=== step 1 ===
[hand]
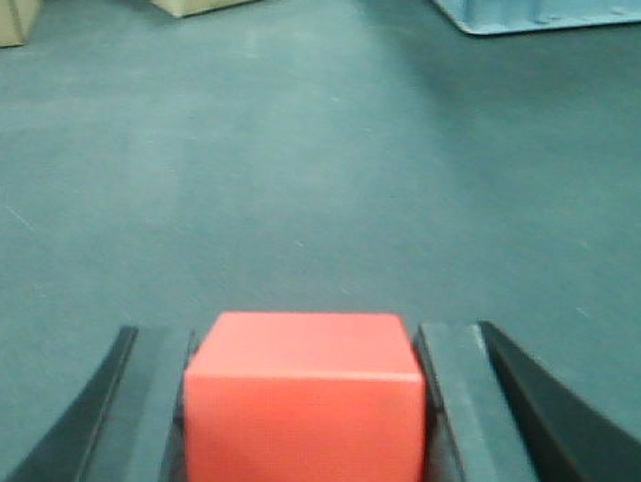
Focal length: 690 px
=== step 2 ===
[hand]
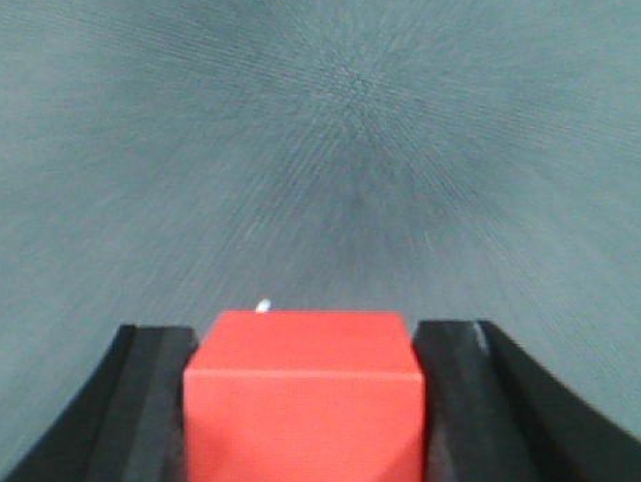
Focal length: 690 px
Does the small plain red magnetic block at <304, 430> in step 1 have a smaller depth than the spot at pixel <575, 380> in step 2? yes
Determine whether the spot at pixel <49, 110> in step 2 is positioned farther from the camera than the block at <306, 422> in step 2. yes
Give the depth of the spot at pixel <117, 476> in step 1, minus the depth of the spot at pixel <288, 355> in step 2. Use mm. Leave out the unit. -27
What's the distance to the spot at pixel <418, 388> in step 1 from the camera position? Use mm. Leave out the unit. 95
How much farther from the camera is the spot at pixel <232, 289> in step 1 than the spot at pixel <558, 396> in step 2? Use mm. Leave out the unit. 390
